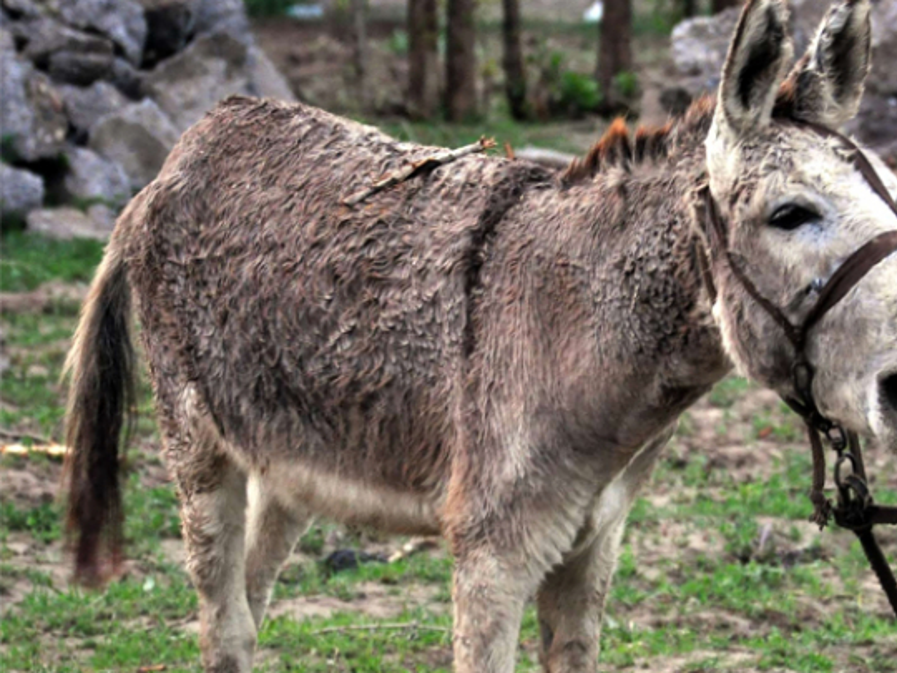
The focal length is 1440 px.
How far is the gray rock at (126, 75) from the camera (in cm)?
1298.4
